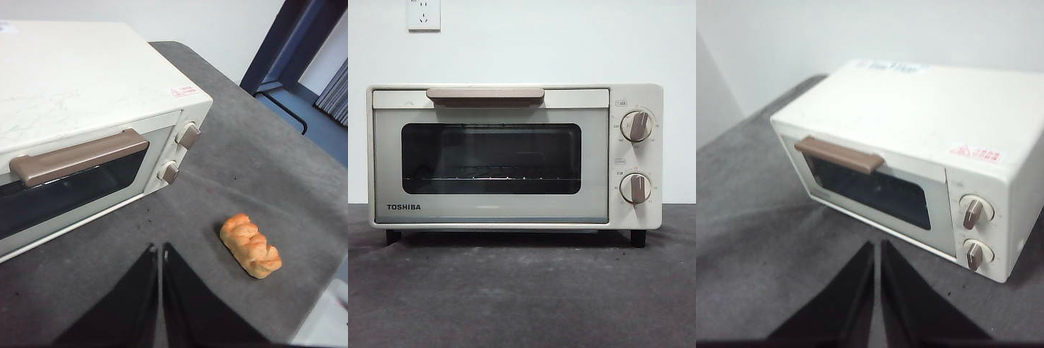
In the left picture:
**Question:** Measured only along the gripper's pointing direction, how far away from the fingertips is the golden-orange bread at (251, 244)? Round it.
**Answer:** 0.33 m more.

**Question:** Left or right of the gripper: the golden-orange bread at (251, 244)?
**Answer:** It's right for the golden-orange bread at (251, 244).

